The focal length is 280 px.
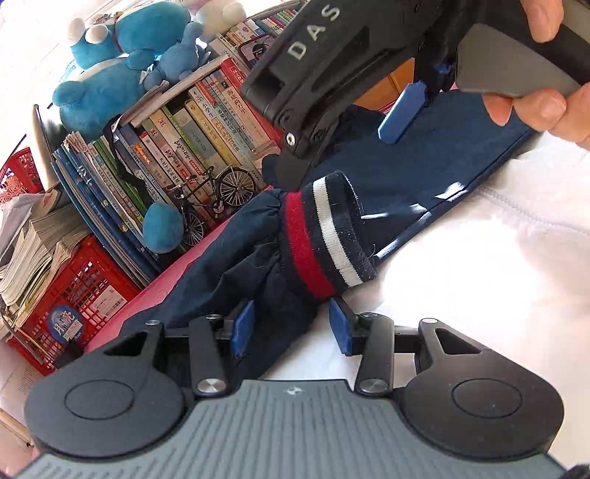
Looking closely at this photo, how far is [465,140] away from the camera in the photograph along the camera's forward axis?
0.704 ft

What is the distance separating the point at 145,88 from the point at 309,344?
18.82 inches

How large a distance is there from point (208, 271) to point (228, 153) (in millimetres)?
349

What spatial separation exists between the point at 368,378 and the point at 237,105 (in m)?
0.47

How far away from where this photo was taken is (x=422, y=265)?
14.2 cm

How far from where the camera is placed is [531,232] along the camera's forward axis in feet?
0.36

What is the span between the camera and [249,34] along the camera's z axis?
16.57 inches

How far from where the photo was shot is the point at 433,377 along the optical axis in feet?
0.19

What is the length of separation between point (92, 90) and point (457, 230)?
20.23 inches

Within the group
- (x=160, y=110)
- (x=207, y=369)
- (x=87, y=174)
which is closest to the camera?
(x=207, y=369)

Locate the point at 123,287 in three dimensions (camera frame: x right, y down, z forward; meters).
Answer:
(-0.286, 0.082, 0.393)

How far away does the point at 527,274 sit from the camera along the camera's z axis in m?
0.09

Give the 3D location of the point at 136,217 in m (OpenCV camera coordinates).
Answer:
(-0.258, -0.034, 0.400)

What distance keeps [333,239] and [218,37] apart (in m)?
0.49

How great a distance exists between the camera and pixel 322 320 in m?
0.16

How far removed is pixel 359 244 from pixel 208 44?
0.50 meters

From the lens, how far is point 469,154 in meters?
0.19

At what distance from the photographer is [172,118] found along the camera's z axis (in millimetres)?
402

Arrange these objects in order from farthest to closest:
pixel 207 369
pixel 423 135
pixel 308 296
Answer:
1. pixel 423 135
2. pixel 308 296
3. pixel 207 369

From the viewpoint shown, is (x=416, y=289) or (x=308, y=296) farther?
(x=308, y=296)

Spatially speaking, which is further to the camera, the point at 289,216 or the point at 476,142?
the point at 476,142

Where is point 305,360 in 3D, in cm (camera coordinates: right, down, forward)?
(0.6, 6.5, 13.9)

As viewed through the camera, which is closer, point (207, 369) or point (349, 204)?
point (207, 369)
